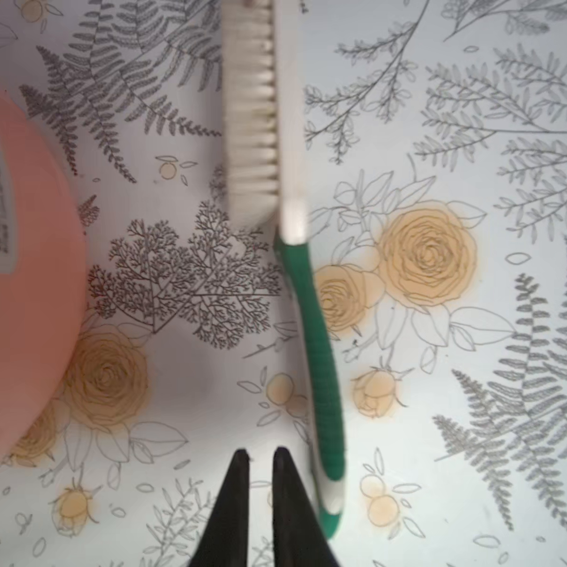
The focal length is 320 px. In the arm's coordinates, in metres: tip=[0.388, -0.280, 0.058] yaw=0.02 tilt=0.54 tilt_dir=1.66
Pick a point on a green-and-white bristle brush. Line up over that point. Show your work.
Green-and-white bristle brush: pixel (262, 93)
Where the gripper would land: (260, 417)
Gap right in the picture ≈ 0.002 m
Gap up in the picture ≈ 0.131 m
Picture right, in the arm's axes = (cos(yaw), sin(yaw)) = (cos(0.02), sin(0.02)) = (1.000, 0.020)
Picture up, in the arm's axes = (-sin(yaw), cos(yaw)) = (-0.020, 1.000)
Move = gap right * picture right + gap up * picture up = 0.002 * (1.000, 0.020) + 0.131 * (-0.020, 1.000) = (-0.001, 0.131) m
Target = tip + move = (0.388, -0.280) + (-0.001, 0.131) = (0.387, -0.149) m
Distance to move = sqrt((-0.001)^2 + 0.131^2) = 0.131 m
Lined up before the move (within 0.02 m)? 0.131 >= 0.02, so no
